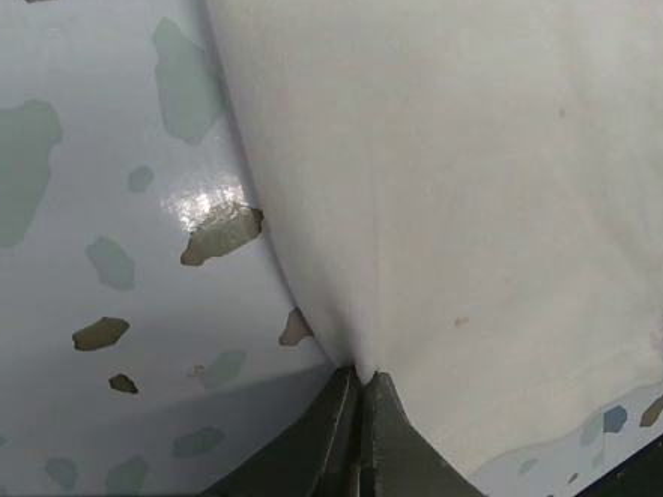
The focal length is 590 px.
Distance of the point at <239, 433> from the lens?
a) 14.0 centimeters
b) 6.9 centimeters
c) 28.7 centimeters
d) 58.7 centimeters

a

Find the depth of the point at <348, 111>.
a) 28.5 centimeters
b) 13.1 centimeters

b

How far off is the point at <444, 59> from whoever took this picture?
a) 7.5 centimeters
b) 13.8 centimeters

b

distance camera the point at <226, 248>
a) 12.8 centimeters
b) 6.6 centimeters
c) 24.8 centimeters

a

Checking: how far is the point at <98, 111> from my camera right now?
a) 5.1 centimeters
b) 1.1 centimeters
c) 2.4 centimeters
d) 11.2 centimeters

d

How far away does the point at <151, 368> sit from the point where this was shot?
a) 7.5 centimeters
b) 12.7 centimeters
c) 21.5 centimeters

b

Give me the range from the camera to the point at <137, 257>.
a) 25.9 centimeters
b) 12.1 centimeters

b

